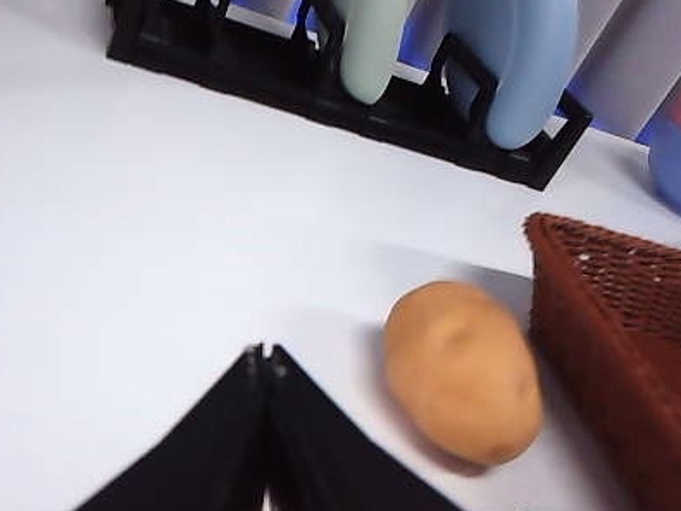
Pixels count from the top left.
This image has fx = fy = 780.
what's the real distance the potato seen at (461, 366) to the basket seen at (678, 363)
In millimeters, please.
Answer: 255 millimetres.
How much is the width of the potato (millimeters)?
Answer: 60 millimetres.
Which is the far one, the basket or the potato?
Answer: The basket.
